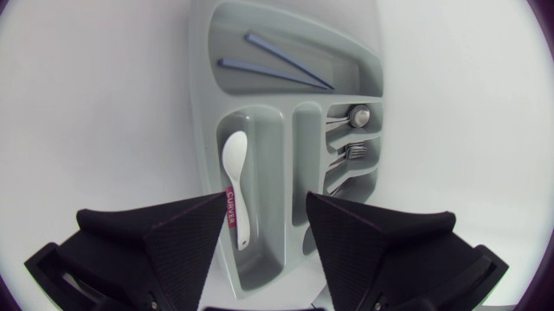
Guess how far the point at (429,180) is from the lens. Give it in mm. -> around 476 millimetres
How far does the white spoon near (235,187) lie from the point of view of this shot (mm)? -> around 167 millimetres
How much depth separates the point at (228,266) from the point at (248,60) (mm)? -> around 23 millimetres
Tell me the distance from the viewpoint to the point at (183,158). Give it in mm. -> around 139 millimetres
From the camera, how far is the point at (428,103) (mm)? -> around 453 millimetres
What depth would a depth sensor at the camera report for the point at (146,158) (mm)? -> around 118 millimetres
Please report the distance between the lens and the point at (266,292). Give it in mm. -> around 250 millimetres
